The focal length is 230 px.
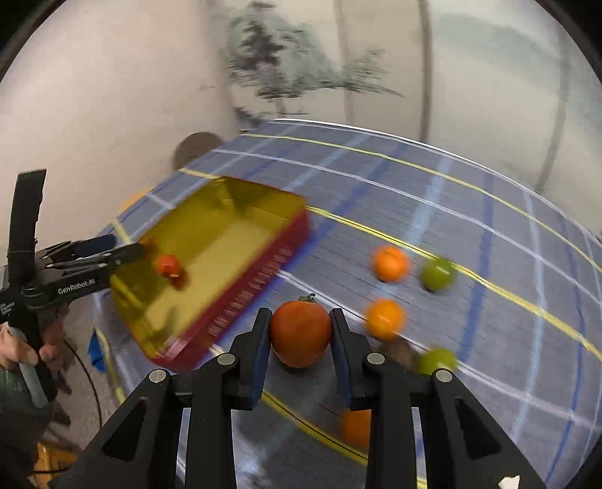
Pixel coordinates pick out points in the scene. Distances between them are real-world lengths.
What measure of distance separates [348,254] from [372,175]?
18.9 cm

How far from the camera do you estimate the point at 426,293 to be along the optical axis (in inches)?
8.36

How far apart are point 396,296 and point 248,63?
1.632 m

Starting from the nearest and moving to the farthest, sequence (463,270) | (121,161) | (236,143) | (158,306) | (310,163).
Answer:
(463,270) < (158,306) < (310,163) < (236,143) < (121,161)

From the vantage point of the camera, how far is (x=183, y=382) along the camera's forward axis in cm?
6.7

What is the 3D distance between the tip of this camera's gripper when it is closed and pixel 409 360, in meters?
0.100

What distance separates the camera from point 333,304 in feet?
0.730

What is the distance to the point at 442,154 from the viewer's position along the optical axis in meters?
0.409

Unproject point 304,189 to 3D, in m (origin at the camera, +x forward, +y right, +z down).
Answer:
(0.362, 0.009, -0.105)

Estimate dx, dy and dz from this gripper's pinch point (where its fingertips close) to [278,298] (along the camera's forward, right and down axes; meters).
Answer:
(0.107, -0.022, 0.009)

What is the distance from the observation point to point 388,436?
43 mm

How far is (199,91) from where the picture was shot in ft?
4.242

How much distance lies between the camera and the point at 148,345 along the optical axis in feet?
0.602

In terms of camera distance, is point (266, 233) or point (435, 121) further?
point (435, 121)

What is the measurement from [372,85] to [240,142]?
67.3cm

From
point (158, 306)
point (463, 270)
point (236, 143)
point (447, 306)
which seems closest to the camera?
point (447, 306)

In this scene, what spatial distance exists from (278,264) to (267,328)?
146 millimetres

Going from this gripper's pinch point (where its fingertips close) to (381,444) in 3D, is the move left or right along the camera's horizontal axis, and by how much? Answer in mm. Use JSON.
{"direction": "right", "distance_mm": 20}

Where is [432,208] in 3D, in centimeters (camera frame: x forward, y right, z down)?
(29.6, 19.7, -7.0)

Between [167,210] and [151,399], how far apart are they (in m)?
0.421

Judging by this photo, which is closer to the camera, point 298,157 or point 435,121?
point 298,157

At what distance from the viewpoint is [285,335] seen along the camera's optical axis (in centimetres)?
9.9

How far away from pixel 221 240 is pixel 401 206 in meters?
0.259

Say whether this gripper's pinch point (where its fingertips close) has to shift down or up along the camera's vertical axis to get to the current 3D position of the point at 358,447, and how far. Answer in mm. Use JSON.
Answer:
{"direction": "down", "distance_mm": 103}

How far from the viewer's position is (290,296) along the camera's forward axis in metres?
0.237

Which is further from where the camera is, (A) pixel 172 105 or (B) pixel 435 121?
(A) pixel 172 105

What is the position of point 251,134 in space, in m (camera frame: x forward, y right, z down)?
(0.601, -0.137, -0.353)
